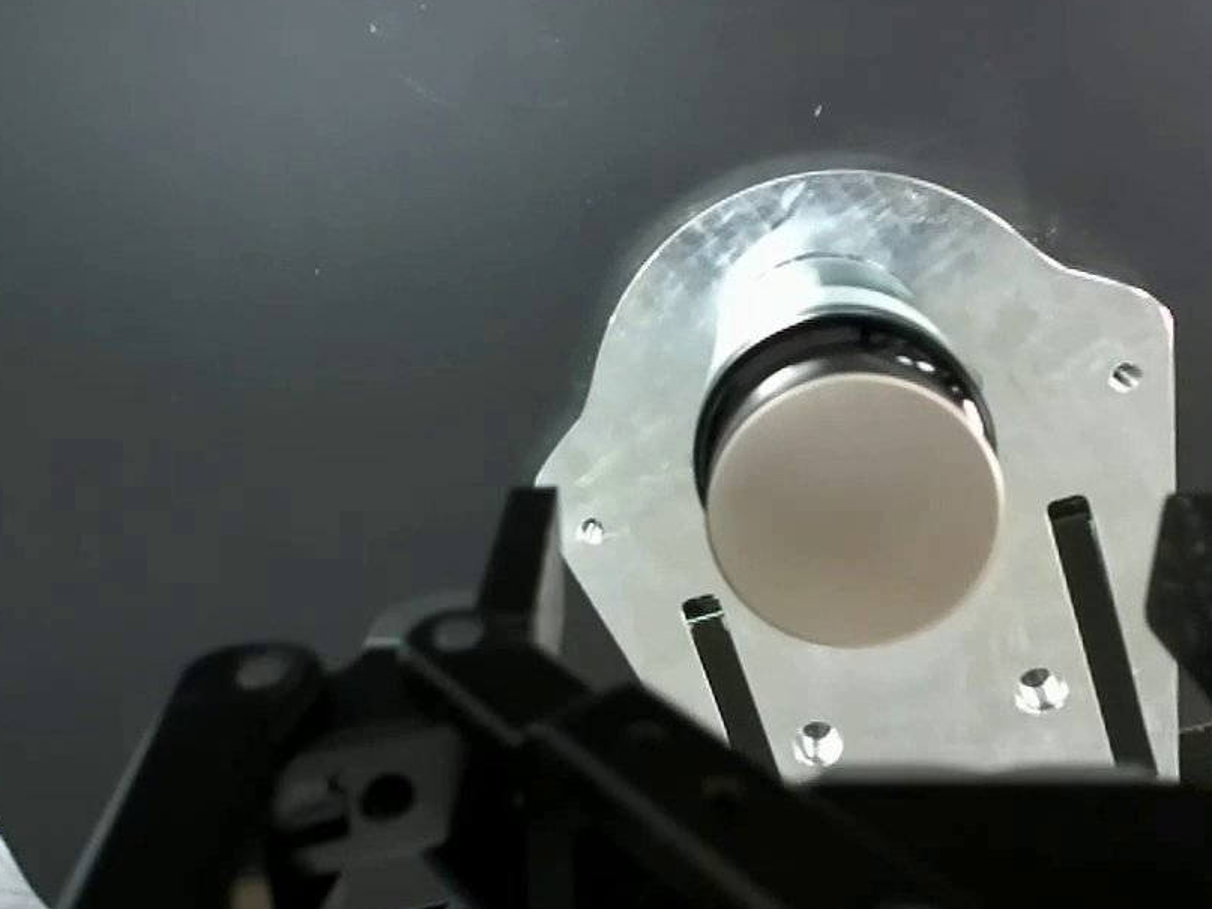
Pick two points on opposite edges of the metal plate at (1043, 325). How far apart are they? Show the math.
Physical size ≈ 18.4 cm
Edges: (539, 475), (1173, 470)
Apparent size = √((1173 - 539)² + (475 - 470)²) = 634 px
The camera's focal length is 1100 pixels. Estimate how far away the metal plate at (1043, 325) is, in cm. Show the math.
Distance from the camera = focal length × physical size / apparent size = 1100 × 18.4 / 634 = 31.9 cm
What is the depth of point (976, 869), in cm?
8.6
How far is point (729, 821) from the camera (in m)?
0.08
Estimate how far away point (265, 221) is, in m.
0.34
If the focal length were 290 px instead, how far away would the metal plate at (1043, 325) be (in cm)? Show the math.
Distance from the camera = focal length × physical size / apparent size = 290 × 18.4 / 634 = 8.4 cm
